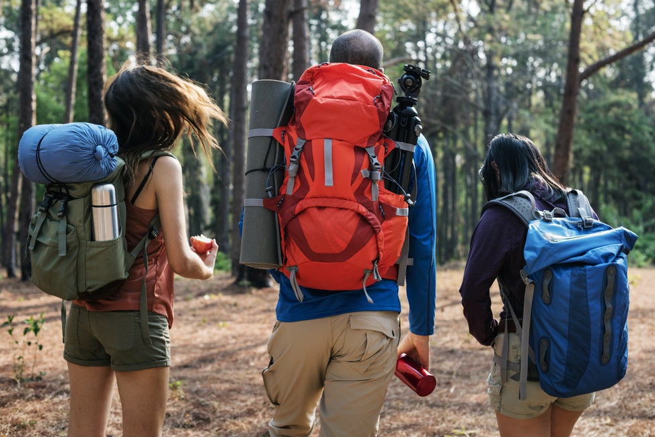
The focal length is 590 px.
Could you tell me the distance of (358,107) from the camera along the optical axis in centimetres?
211

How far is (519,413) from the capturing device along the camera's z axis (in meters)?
2.38

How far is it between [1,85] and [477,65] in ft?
76.4

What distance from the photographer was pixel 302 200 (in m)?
2.09

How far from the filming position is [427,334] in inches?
94.5

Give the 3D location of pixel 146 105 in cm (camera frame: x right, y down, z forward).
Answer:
(-71, -44, 232)

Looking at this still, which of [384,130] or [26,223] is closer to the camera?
[384,130]

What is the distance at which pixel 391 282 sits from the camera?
7.54 feet

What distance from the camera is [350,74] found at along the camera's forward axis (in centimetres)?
223

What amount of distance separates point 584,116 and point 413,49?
31.9 ft

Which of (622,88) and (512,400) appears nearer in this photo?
(512,400)

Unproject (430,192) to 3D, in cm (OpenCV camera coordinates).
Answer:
(41, -10, 239)

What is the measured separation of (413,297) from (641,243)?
26.9 metres

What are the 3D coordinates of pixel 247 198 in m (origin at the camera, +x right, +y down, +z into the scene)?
(-0.30, -0.07, 2.22)

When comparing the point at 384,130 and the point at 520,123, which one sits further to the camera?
the point at 520,123

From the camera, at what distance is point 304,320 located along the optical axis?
7.31 feet

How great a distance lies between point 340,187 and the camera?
2.05 metres

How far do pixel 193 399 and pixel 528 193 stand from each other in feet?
11.8

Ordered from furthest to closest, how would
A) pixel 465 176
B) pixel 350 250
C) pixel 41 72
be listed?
pixel 465 176
pixel 41 72
pixel 350 250

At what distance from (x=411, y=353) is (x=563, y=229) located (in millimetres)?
776

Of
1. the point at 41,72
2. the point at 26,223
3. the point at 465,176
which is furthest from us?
the point at 465,176

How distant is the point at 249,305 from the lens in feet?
34.1

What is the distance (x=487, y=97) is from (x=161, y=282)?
2103 centimetres
